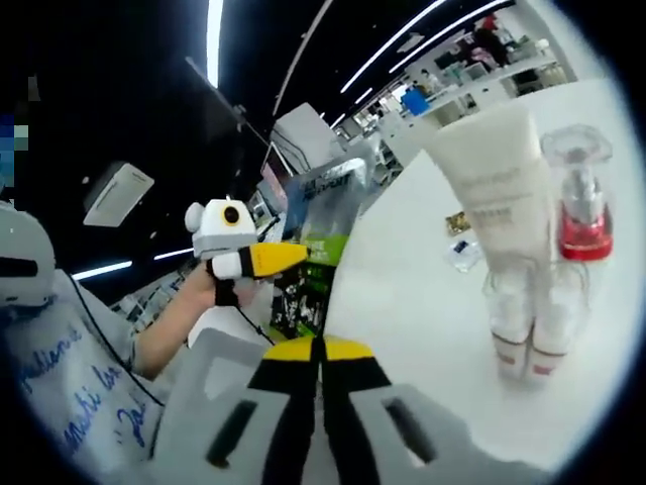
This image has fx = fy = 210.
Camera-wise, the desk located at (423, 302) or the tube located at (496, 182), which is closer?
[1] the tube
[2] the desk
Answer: 1
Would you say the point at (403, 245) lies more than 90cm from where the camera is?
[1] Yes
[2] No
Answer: 2
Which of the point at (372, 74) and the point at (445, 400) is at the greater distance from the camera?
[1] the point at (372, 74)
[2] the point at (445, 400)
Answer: 1
